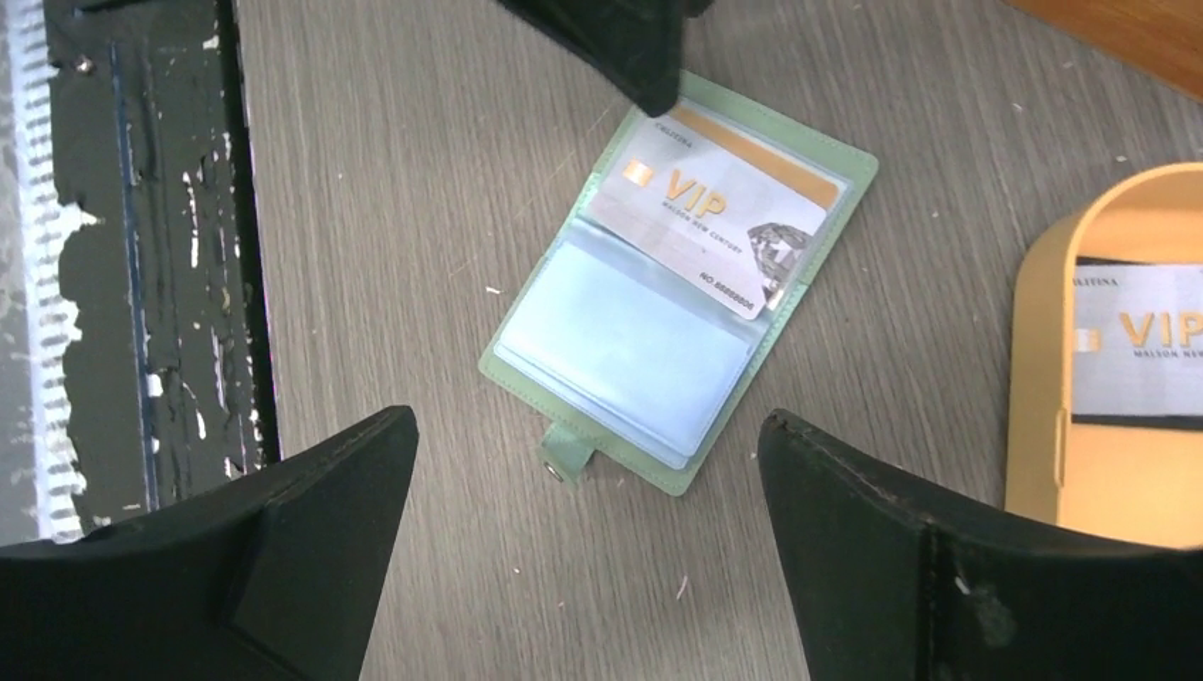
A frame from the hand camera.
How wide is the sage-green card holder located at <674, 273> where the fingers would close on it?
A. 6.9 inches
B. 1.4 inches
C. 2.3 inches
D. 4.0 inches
D.
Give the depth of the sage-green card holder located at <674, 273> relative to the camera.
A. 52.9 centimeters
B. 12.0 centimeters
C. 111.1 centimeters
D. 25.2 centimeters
D.
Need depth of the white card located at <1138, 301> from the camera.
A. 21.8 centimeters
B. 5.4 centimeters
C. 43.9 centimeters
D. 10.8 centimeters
A.
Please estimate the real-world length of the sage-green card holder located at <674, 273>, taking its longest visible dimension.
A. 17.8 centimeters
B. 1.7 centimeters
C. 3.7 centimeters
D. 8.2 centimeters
A.
